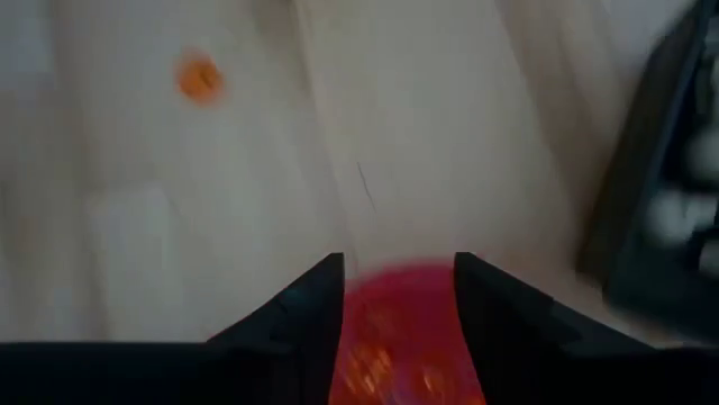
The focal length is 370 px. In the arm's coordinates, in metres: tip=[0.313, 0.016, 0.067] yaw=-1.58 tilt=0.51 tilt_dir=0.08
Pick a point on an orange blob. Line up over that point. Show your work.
Orange blob: pixel (200, 82)
Where the gripper would land: (389, 264)
Error right in the picture ≈ -0.103 m
Error up in the picture ≈ 0.098 m
Picture right, in the arm's axes = (cos(yaw), sin(yaw)) = (cos(-1.58), sin(-1.58)) = (-0.009, -1.000)
Picture up, in the arm's axes = (-sin(yaw), cos(yaw)) = (1.000, -0.009)
Move = error right × picture right + error up × picture up = -0.103 × (-0.009, -1.000) + 0.098 × (1.000, -0.009) = (0.099, 0.102) m
New position = tip + move = (0.313, 0.016) + (0.099, 0.102) = (0.412, 0.118) m
Distance to move = √(0.099² + 0.102²) = 0.142 m
Already lined up (within 0.02 m)? 0.142 ≥ 0.02, so no
